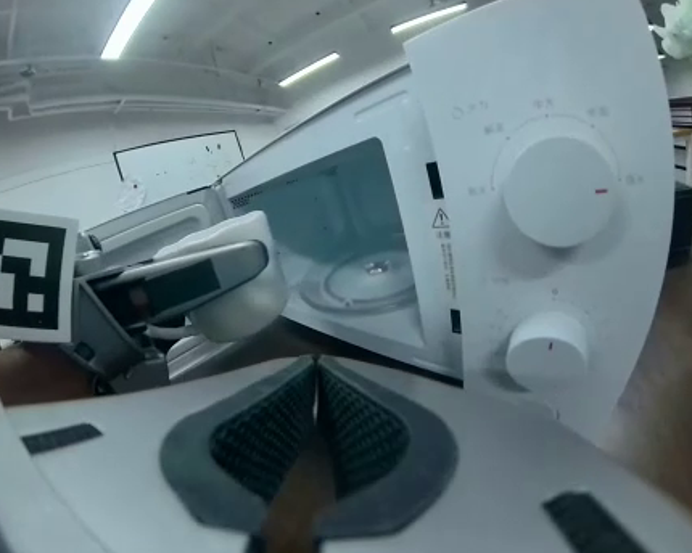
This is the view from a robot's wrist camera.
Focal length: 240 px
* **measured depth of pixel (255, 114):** 428.0 centimetres
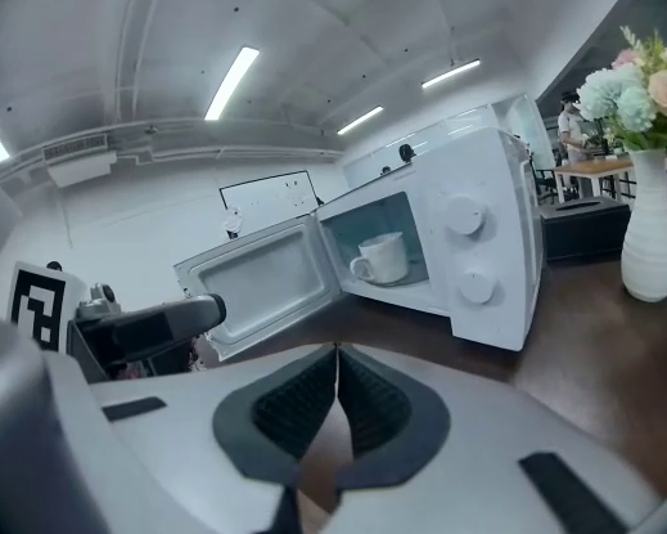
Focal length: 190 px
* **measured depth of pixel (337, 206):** 40.3 centimetres
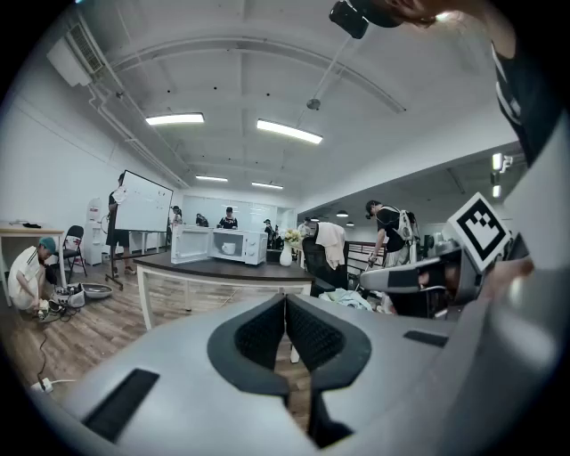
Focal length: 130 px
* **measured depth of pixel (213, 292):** 196.9 centimetres
